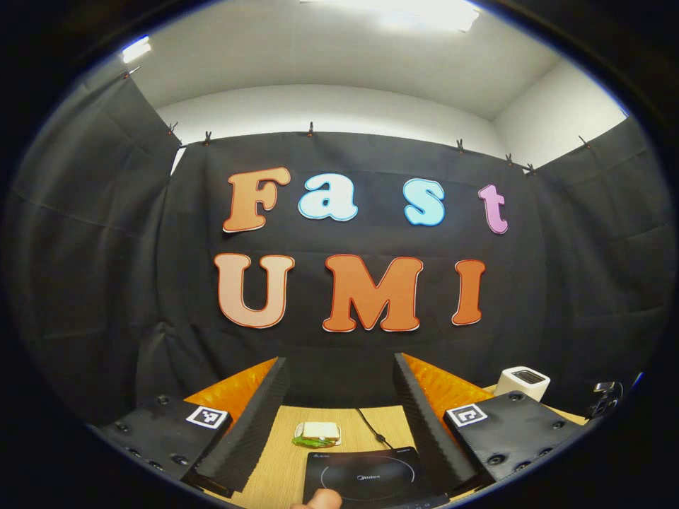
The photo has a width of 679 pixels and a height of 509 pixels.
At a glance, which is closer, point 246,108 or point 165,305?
point 165,305

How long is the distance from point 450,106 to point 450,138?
79.0 cm

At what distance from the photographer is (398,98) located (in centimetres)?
196.3

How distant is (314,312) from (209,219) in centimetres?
60.6

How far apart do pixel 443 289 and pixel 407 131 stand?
1.89 metres

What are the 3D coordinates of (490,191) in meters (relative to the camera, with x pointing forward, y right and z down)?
(0.934, 0.779, -0.366)

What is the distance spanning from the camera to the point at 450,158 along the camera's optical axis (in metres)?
0.99

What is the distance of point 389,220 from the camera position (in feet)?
2.82

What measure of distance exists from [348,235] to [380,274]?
0.20 metres

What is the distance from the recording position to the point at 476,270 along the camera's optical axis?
0.83 m

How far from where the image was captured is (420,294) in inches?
31.26

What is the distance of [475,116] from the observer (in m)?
2.02

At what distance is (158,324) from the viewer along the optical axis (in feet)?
2.12

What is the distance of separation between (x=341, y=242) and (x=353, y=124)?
1.69m

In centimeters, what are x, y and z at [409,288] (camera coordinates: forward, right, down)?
(79.1, 25.5, 14.2)

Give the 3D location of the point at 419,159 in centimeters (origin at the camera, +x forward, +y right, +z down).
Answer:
(97.5, 39.4, -53.1)

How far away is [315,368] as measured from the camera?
736 mm

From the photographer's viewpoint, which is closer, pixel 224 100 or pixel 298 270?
pixel 298 270

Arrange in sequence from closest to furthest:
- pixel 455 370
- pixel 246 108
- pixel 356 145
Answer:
pixel 455 370, pixel 356 145, pixel 246 108

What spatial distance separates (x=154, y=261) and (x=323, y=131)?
109.4 centimetres

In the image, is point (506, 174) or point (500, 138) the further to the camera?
point (500, 138)

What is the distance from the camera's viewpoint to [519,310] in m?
0.82

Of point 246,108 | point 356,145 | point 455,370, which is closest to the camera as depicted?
point 455,370
